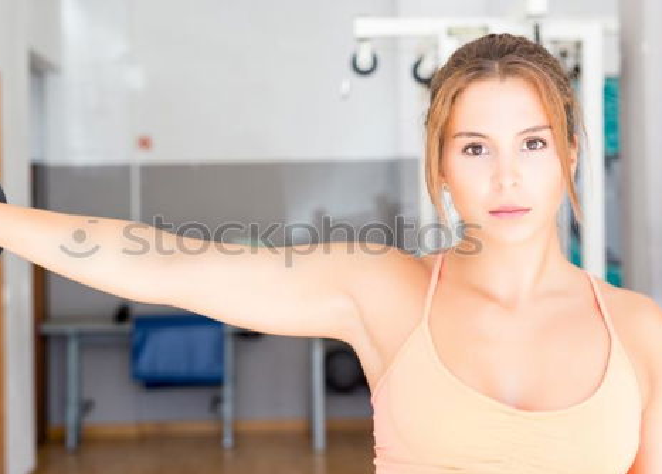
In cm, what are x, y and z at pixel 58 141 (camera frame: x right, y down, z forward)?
(-156, -55, 562)

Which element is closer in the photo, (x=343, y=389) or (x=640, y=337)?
(x=640, y=337)

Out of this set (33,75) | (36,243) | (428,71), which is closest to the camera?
(36,243)

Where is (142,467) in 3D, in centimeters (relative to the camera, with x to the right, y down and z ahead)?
(-94, 115, 492)

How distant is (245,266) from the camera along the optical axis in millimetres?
823

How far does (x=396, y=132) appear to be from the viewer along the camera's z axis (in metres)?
5.75

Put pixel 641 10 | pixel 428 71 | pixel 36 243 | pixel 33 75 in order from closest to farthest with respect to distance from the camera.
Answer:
1. pixel 36 243
2. pixel 641 10
3. pixel 428 71
4. pixel 33 75

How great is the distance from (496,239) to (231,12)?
5.05 metres

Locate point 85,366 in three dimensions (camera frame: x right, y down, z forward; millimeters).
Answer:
(-1420, 752, 5691)

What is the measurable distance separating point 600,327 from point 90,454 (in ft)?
15.5

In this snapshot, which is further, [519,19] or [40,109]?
[40,109]

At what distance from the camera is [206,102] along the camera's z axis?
5.69m

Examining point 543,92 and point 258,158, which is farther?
point 258,158

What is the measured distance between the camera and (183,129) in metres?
5.68

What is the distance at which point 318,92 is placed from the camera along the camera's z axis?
5748 mm

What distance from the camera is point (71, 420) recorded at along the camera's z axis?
5.34 meters

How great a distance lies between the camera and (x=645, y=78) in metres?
3.03

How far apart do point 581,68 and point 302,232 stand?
9.12 feet

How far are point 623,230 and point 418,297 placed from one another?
2496 mm

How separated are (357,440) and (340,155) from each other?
5.31ft

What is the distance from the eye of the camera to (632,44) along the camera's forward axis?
122 inches

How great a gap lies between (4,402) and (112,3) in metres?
2.52

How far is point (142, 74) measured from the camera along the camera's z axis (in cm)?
564
